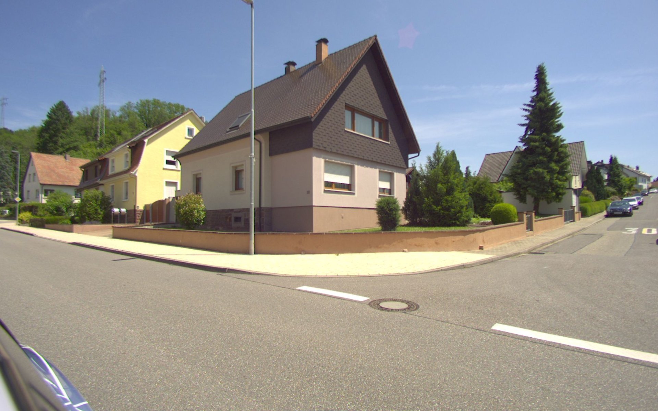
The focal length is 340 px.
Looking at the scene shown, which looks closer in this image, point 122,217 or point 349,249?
point 349,249

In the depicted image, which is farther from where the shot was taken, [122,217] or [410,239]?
[122,217]

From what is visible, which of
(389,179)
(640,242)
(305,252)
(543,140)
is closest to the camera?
(305,252)

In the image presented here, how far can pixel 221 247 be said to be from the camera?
11858 mm

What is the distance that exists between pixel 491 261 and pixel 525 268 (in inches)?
43.0

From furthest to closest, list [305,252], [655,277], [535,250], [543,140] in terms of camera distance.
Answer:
[543,140] > [535,250] > [305,252] > [655,277]

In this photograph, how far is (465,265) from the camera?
28.2ft

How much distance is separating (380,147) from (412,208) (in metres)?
3.60

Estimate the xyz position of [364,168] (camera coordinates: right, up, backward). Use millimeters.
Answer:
(2048, 1742, -17202)

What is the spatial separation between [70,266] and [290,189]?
836 cm

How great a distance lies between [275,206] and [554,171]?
24.0m

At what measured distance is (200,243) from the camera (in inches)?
503

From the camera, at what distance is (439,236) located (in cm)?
1114

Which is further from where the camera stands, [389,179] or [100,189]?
[100,189]

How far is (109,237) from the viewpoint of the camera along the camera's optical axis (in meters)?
20.5

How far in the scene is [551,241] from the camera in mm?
15153

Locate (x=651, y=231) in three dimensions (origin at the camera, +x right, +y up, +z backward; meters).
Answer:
(18.03, -1.43, -18.83)

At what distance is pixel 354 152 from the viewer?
16.4 meters

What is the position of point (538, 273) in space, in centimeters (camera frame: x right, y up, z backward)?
(491, -153, -782)

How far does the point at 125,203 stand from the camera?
28953 millimetres

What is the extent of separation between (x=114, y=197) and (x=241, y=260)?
26625 millimetres

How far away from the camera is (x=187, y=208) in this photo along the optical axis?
629 inches

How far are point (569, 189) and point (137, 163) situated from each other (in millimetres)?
35696
